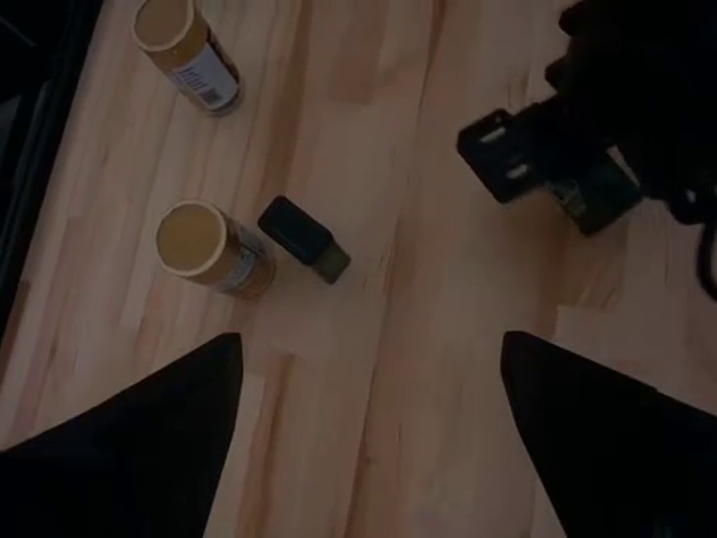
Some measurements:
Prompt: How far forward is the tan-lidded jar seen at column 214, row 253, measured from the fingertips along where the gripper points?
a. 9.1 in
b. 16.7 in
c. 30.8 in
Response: a. 9.1 in

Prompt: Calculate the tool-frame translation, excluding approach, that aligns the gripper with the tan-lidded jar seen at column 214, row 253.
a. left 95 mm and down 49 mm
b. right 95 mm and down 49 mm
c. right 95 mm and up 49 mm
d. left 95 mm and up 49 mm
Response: a. left 95 mm and down 49 mm

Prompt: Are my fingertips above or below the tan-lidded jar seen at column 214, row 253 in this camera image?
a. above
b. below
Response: b. below

